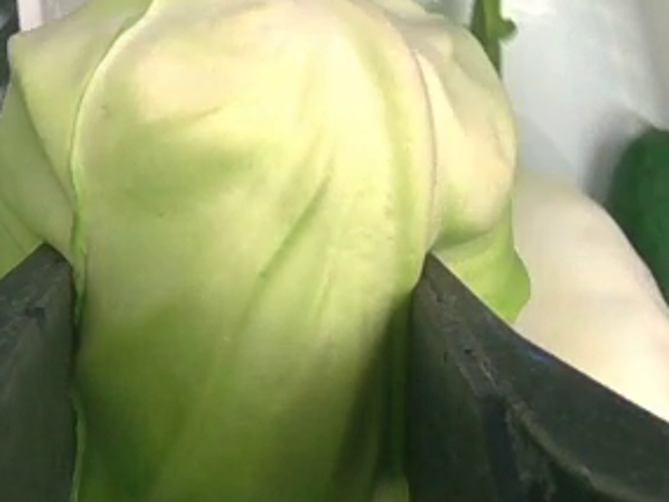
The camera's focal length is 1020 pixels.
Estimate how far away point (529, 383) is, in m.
0.094
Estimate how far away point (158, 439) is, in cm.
12.4
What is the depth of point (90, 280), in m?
0.125
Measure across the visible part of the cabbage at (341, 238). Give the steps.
True span ≈ 6.1 cm
Opposite edges: (80, 314), (511, 189)
Apparent span = sqrt((511 - 80)^2 + (314 - 189)^2) = 449 px
